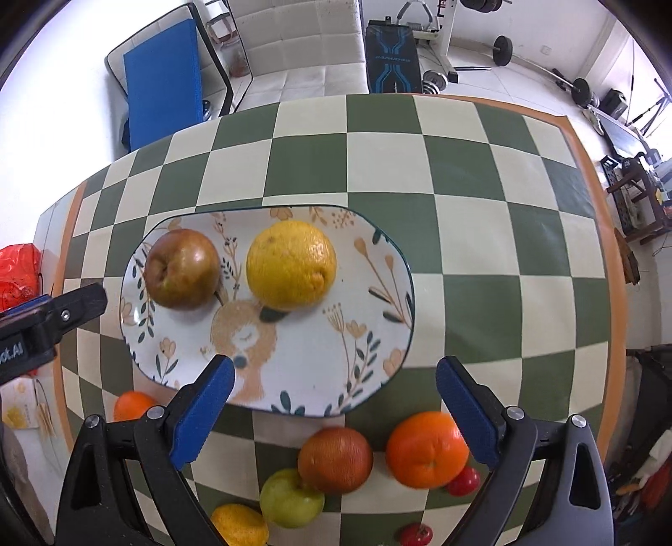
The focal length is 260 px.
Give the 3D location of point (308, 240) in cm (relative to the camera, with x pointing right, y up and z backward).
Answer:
(-1.5, 2.7, -15.5)

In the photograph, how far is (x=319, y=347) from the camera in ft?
0.64

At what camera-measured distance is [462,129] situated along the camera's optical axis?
0.739 ft

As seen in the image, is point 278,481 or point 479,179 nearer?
point 278,481

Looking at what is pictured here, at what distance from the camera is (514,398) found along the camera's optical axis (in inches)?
6.96

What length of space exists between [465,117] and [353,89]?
552 mm

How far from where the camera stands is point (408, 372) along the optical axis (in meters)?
0.19

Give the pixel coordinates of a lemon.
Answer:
[240, 525]

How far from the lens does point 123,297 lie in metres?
0.20

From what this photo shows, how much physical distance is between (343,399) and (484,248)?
0.572ft

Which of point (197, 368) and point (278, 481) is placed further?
point (197, 368)

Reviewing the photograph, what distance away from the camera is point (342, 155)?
0.759 feet

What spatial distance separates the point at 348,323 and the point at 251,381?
91mm

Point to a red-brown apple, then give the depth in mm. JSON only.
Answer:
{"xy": [183, 269], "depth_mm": 162}

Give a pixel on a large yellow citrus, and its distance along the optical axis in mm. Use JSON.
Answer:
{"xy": [291, 263], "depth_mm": 151}

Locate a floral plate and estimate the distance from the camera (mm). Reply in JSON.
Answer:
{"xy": [378, 319], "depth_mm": 190}

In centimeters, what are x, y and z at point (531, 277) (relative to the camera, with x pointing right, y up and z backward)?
(18.7, 0.7, -19.3)

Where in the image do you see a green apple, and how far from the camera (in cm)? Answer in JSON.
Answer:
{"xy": [291, 498], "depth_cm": 14.4}

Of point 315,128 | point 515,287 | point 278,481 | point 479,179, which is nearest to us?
point 278,481

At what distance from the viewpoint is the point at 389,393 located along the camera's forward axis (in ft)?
0.63

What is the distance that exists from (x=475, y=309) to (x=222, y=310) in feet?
0.71

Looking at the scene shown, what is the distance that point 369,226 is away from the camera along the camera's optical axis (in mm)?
186
